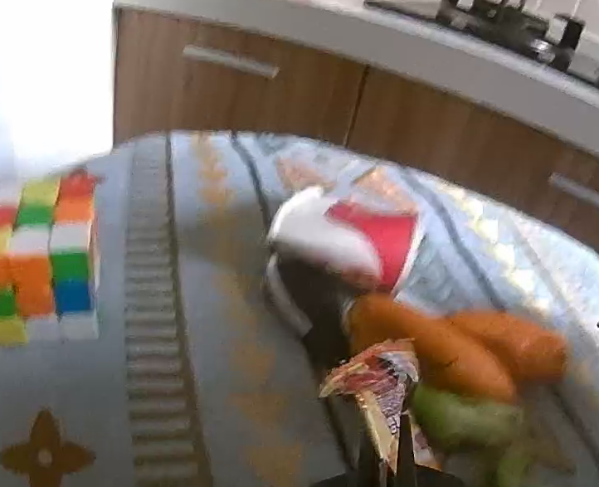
> Is the surface at (x=411, y=223) set back farther from the camera than the surface at (x=506, y=395)? Yes or no?
Yes
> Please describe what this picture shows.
A gripper holds a small wrapper above a patterned cloth on which lie a colourful puzzle cube, orange and green produce-like items, and a red, white and dark object, with wooden kitchen cabinets and a stove behind.
> What is the Euclidean distance between the surface at (x=300, y=65) and the surface at (x=411, y=223) (cm)?
About 36.9 cm
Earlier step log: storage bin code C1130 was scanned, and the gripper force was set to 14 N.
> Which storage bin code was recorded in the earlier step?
Bin code C1130
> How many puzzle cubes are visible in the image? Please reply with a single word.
One
> Tell me the distance between the camera and the orange snack wrapper near (x=381, y=392). (in cm)
About 11.4 cm
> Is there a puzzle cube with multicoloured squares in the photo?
Yes, there is.
> Checking: how far is the surface at (x=210, y=435) from the orange snack wrapper near (x=381, y=392) (cm)?
About 11.1 cm
